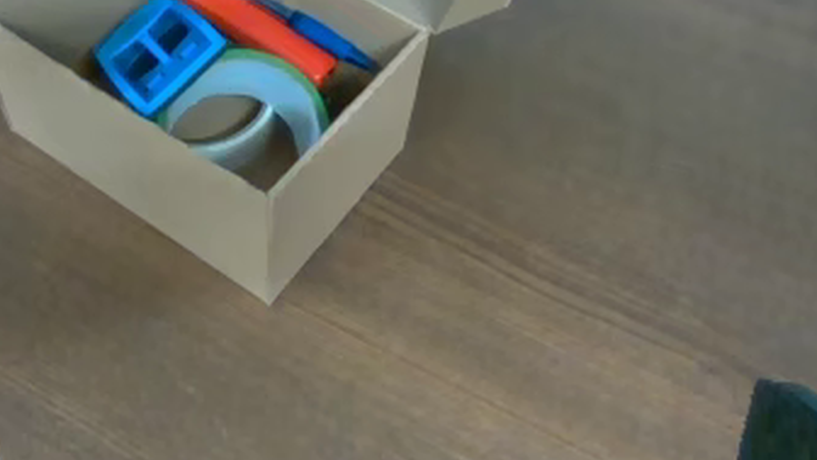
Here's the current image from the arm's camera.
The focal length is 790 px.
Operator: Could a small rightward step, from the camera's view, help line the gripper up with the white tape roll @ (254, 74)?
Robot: No.
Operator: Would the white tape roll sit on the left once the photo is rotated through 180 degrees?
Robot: No.
